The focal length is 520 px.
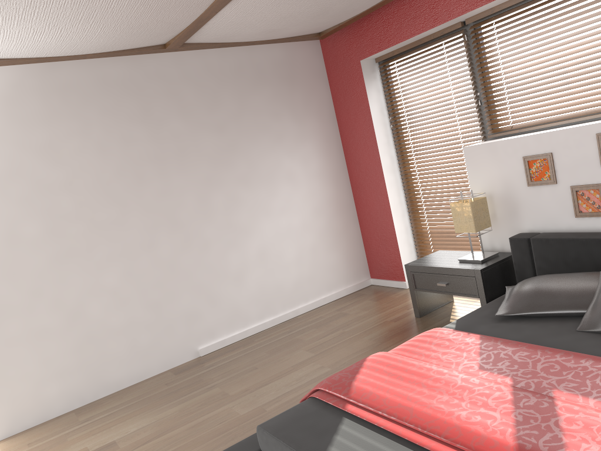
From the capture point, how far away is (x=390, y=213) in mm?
4773

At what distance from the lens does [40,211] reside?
12.0 ft

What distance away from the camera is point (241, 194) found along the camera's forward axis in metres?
4.49

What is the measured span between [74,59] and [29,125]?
1.88 ft

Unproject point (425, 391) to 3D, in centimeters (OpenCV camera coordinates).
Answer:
(51, 67, 210)

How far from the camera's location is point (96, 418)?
3485mm

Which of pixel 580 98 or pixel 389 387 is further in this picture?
pixel 580 98

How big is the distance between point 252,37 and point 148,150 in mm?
1179

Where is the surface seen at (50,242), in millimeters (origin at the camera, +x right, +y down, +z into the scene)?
(-1768, 118, 3677)

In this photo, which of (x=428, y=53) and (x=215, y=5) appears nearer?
(x=215, y=5)

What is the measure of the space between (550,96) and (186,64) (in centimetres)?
275

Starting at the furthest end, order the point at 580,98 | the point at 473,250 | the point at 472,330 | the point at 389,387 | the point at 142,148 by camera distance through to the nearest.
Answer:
the point at 473,250 > the point at 142,148 > the point at 580,98 > the point at 472,330 > the point at 389,387

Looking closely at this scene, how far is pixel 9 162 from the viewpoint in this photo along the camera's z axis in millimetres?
3551

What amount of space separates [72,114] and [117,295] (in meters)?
1.37

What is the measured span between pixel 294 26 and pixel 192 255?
1943 millimetres

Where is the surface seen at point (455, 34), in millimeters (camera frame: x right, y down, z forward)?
(1168, -1443, 3932)

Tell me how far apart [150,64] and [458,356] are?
3157 millimetres

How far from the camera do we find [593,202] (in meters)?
3.12

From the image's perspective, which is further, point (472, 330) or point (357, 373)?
point (472, 330)

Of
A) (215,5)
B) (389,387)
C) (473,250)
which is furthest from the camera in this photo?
(473,250)

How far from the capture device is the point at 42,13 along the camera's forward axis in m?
2.51

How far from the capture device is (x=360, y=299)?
190 inches

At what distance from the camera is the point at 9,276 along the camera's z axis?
3.54 meters
